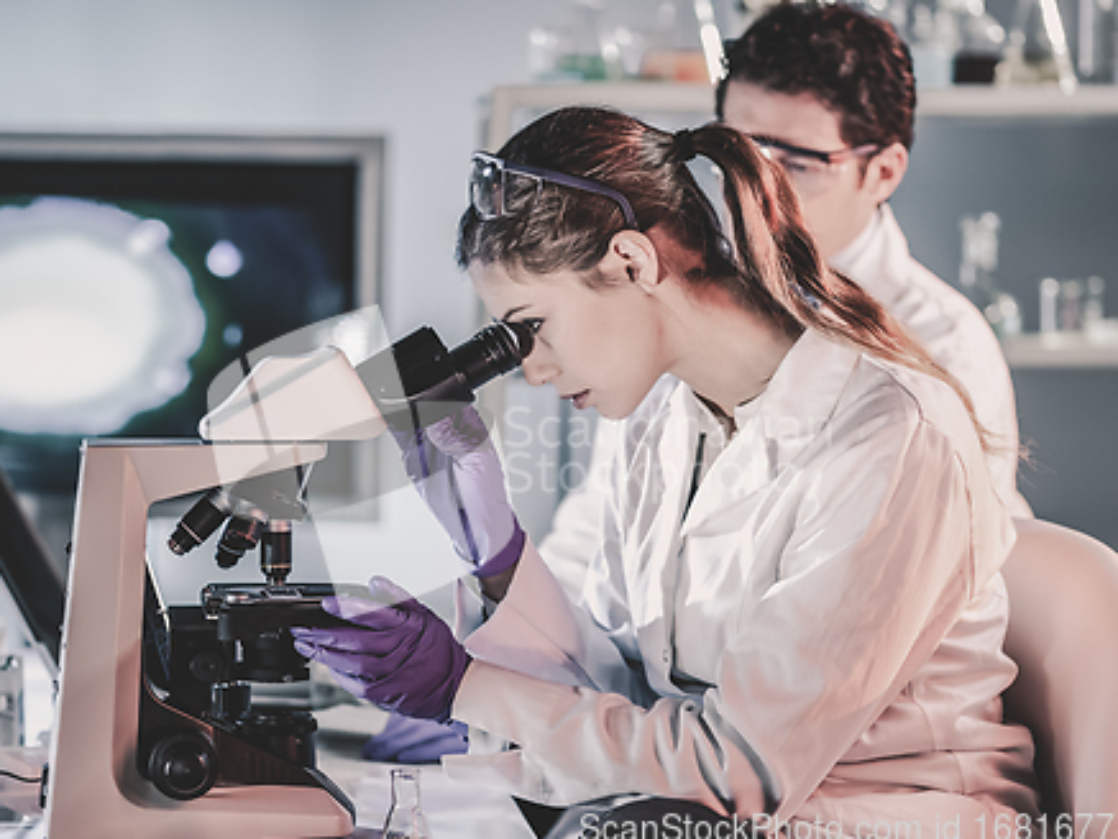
lens-to-black-framed eyeglasses near 525,188 distance: 1.23 metres
greater camera distance (the purple latex glove near 390,653, the surface at 594,648): the surface at 594,648
depth to the white lab coat near 773,615: 1.14 metres
point-to-point distance the purple latex glove near 390,653–the white lab coat near 773,615: 0.26 metres
farther one between the glass bottle near 986,274 and the laptop near 8,541: the glass bottle
camera range to the surface at 630,62: 1.97 metres
3D distance between the laptop near 8,541 and the glass bottle near 986,274: 1.26 metres
